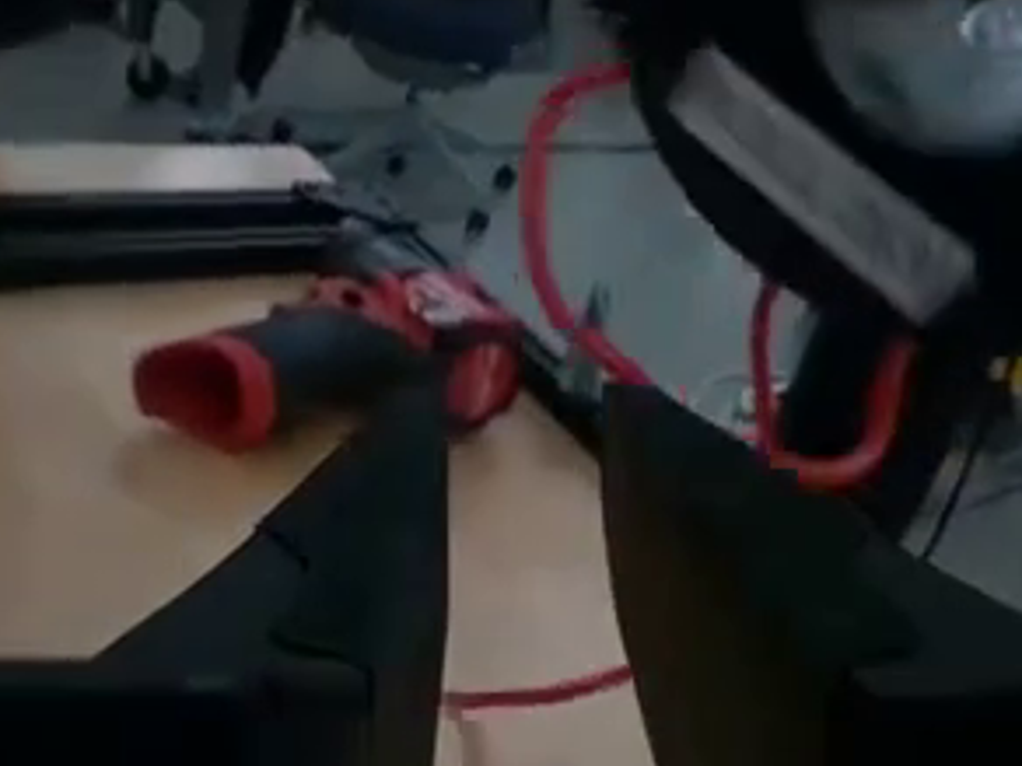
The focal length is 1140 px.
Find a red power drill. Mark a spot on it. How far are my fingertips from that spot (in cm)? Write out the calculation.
Where the fingertips would meet: pixel (526, 428), depth ≈ 10.9 cm
Red power drill: pixel (393, 320), depth ≈ 52.6 cm
Ahead = object depth - fingertip depth = 52.6 - 10.9 = 41.7 cm
Right of the fingertips ≈ -2.1 cm
Down from the fingertips ≈ 2.1 cm
Total distance = √(ahead² + right² + down²) = √(41.7² + (-2.1)² + 2.1²) = 41.8 cm
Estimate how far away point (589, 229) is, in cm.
305.6
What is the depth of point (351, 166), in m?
3.001
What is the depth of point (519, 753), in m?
0.376
